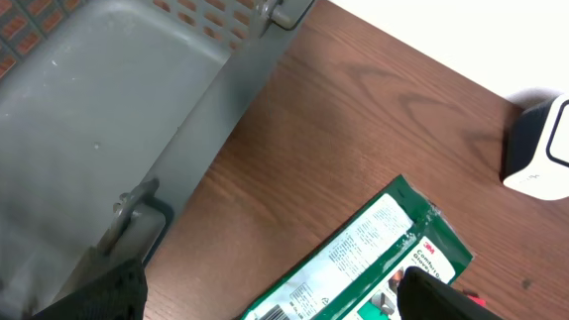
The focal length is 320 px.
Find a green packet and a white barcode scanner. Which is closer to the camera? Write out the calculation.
Green packet: pixel (328, 307), depth ≈ 35.7 cm
White barcode scanner: pixel (544, 158), depth ≈ 40.9 cm
Depths: 35.7 < 40.9
Closer to the camera: green packet
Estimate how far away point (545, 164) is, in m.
0.411
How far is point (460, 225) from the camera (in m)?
0.433
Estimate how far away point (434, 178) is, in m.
0.446
